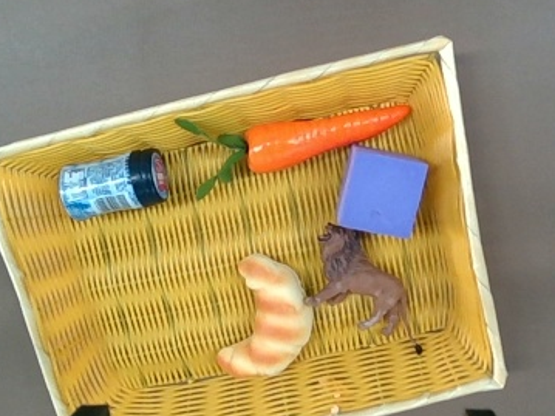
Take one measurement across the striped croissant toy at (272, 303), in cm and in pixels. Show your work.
Actual size: about 10.1 cm
Edges: (256, 374), (282, 265)
Size in pixels = sqrt((282 - 256)^2 + (374 - 265)^2) = 112 px
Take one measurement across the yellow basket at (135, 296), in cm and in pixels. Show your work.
Actual size: about 38.2 cm
Edges: (25, 318), (473, 211)
Size in pixels = sqrt((473 - 25)^2 + (318 - 211)^2) = 461 px
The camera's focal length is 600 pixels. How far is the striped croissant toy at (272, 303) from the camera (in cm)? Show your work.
Depth = focal length * actual size / size in pixels = 600 * 10.1 / 112 = 54.1 cm
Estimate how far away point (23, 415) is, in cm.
58.0
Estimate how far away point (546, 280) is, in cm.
54.6
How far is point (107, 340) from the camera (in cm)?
56.5
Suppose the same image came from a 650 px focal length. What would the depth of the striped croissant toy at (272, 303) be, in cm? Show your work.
Depth = focal length * actual size / size in pixels = 650 * 10.1 / 112 = 58.6 cm
